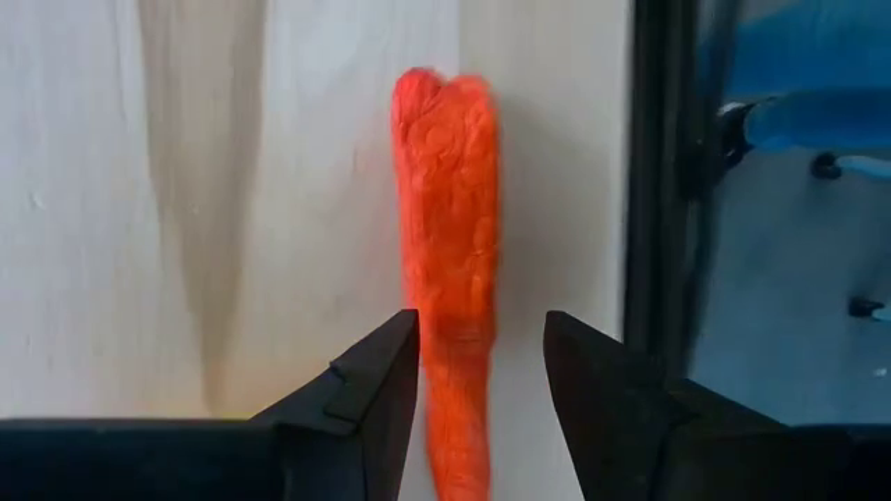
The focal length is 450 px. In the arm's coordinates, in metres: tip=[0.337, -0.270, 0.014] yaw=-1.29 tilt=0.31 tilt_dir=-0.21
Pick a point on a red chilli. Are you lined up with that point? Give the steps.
Red chilli: pixel (448, 265)
Spot straight below the gripper: (482, 324)
Offset right in the image ~ -0.009 m
Offset up in the image ~ 0.016 m
Image right, in the arm's axes = (cos(yaw), sin(yaw)) = (cos(-1.29), sin(-1.29)) = (0.277, -0.961)
Image up, in the arm's axes = (-sin(yaw), cos(yaw)) = (0.961, 0.277)
Move = offset right * image right + offset up * image up = -0.009 * (0.277, -0.961) + 0.016 * (0.961, 0.277) = (0.013, 0.013) m
Target = tip + move = (0.337, -0.270) + (0.013, 0.013) = (0.350, -0.257) m
Length of the move = sqrt(0.013**2 + 0.013**2) = 0.018 m
Lined up (within 0.02 m)? 0.018 < 0.02, so yes
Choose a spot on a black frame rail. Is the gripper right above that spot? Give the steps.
Black frame rail: pixel (655, 209)
Spot straight below the gripper: (482, 324)
Offset right in the image ~ 0.056 m
Offset up in the image ~ 0.031 m
Image right, in the arm's axes = (cos(yaw), sin(yaw)) = (cos(-1.29), sin(-1.29)) = (0.277, -0.961)
Image up, in the arm's axes = (-sin(yaw), cos(yaw)) = (0.961, 0.277)
Move = offset right * image right + offset up * image up = 0.056 * (0.277, -0.961) + 0.031 * (0.961, 0.277) = (0.045, -0.045) m
Target = tip + move = (0.337, -0.270) + (0.045, -0.045) = (0.382, -0.315) m
Length of the move = sqrt(0.045**2 + (-0.045)**2) = 0.064 m
Lined up (within 0.02 m)? 0.064 >= 0.02, so no
